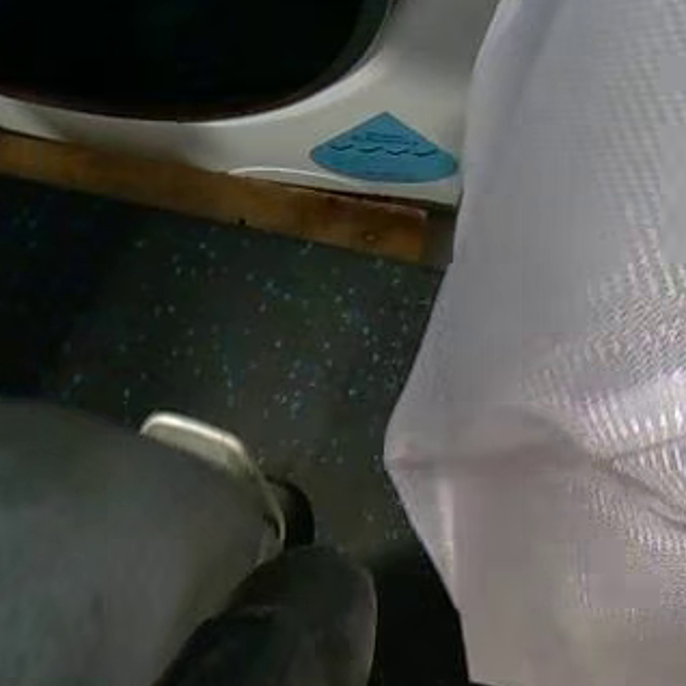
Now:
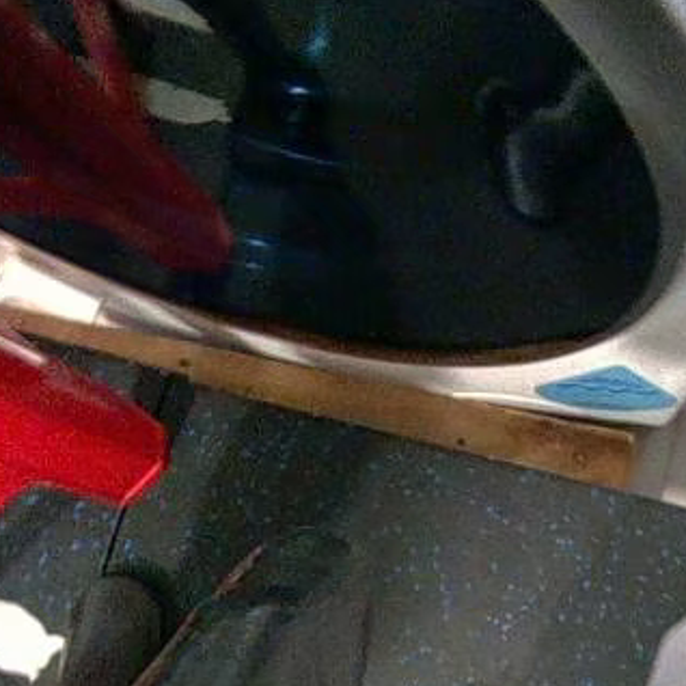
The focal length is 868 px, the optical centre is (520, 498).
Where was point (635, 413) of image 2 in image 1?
[424, 185]
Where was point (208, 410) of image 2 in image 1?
out of view
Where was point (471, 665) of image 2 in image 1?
[260, 445]
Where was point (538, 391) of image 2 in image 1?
[312, 158]
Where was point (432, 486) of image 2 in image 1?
[205, 262]
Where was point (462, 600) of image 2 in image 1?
[247, 381]
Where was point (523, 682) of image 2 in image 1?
[315, 459]
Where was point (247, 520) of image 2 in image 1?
out of view
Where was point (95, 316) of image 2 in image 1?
out of view
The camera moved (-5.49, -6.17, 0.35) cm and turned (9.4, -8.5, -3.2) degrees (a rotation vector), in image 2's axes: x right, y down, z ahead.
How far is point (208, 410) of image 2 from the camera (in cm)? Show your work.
Same point in image 1: out of view, so can't triangulate
Depth ≈ 65.2 cm
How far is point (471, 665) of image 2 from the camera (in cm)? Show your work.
Same point in image 1: (260, 445)
Lens distortion: small
Corrected for the turn = (260, 445) rotated by (-9.4, 8.5, 3.2) degrees = (394, 577)
Parallax in y = 577 − 665 = -88 px
Pixels from centre = 577 − 498 = 79 px
Depth = (focal length × move down − pixels from centre × move ahead) ÷ parallax = (868 × (-6.17) − 79 × 0.35) ÷ (-88) = (-5355.56 − 27.65) ÷ (-88) = -5383.21 ÷ (-88) = 61.2 cm
